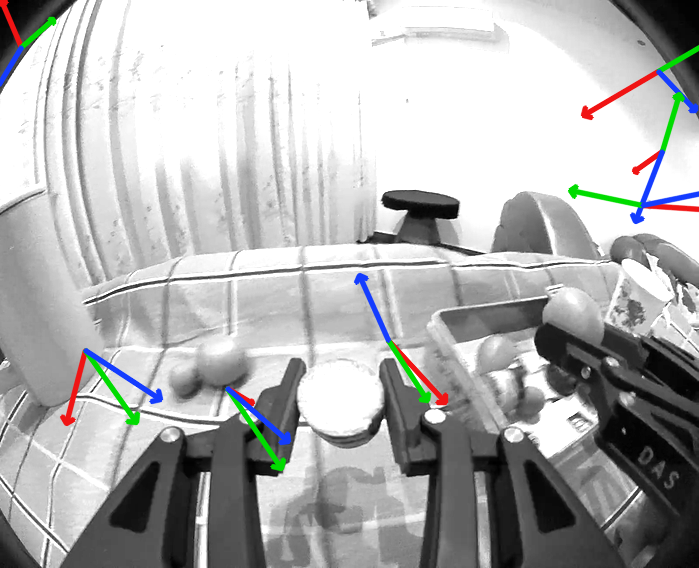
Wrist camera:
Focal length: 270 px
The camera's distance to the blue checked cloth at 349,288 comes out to twenty-six centimetres.
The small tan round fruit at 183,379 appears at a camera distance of nineteen centimetres.
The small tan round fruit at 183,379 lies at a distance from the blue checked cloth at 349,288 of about eighteen centimetres.
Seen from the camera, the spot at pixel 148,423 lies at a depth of sixteen centimetres.
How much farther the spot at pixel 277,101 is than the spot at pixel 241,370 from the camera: eighty-five centimetres.
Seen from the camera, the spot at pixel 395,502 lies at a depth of twelve centimetres.
